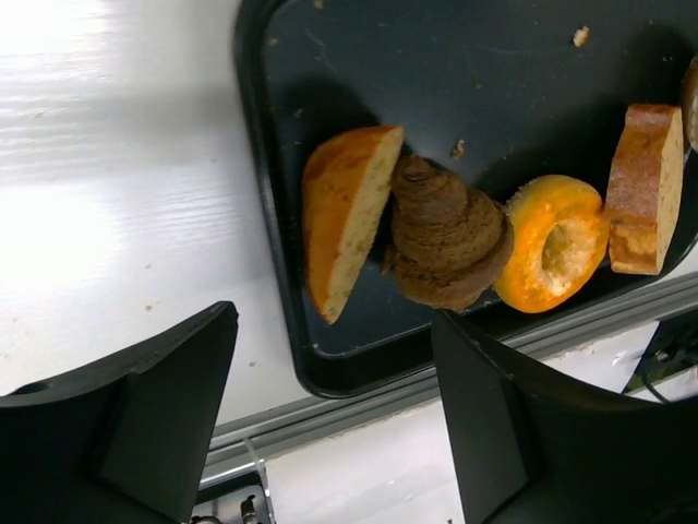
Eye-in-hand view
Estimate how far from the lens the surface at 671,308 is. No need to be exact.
Depth: 17 inches.

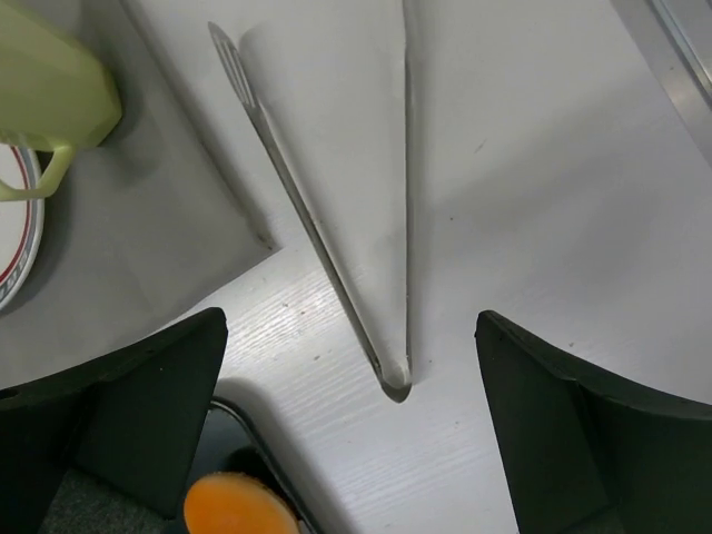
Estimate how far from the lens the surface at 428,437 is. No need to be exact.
Depth: 12 inches.

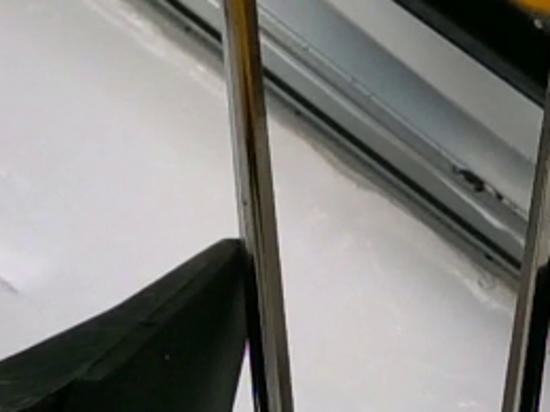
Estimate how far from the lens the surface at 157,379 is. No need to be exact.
Depth: 4 inches.

